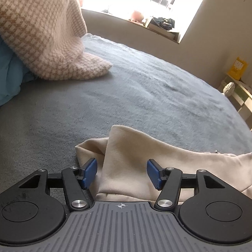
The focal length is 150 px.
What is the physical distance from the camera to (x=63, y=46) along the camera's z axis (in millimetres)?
311

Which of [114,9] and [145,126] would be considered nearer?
[145,126]

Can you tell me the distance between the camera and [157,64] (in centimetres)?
65.8

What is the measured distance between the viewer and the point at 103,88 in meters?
0.316

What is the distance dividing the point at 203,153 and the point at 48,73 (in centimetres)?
33.5

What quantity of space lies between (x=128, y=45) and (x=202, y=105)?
1.125 metres

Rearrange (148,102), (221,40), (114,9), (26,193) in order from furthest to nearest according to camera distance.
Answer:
(114,9) → (221,40) → (148,102) → (26,193)

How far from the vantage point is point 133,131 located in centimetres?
18.6

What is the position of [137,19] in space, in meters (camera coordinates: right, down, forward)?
(0.148, -1.303, 1.421)

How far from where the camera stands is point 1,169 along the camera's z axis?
12.1cm

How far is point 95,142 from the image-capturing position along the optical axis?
18.0 centimetres

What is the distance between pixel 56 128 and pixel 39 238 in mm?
180

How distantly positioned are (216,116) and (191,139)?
0.967 ft

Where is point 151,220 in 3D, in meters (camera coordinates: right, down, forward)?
(0.011, 0.040, 0.051)

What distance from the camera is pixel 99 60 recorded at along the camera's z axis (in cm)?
36.5

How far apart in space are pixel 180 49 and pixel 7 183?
1.681 m

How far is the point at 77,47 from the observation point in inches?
12.96

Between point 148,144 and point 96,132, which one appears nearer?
point 148,144

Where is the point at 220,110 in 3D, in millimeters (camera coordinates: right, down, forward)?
(446, -74, 580)

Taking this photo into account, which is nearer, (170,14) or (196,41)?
(196,41)

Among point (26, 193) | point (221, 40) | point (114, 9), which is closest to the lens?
point (26, 193)

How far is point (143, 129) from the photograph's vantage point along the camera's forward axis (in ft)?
0.867

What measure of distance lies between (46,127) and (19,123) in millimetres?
46
